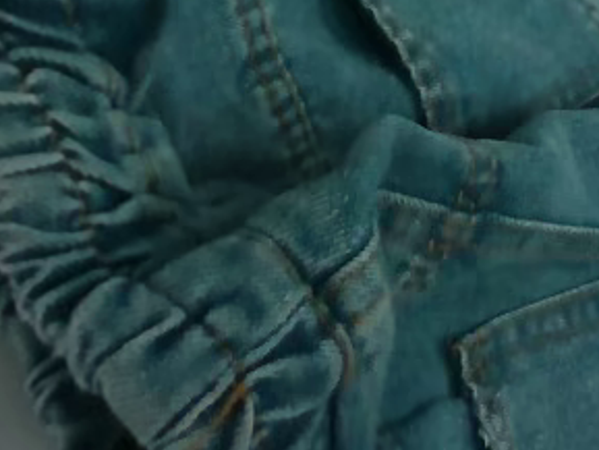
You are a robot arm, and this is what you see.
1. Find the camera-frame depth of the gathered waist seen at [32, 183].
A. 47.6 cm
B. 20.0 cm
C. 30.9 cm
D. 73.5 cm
B.
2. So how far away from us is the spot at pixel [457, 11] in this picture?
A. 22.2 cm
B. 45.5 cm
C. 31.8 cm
C.
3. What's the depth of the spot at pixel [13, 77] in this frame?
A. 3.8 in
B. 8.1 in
B.
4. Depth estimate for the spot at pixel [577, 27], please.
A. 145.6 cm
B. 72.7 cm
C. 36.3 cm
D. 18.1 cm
C.
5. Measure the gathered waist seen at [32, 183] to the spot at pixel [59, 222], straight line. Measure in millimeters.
8 mm.
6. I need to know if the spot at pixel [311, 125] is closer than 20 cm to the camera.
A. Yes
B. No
B.
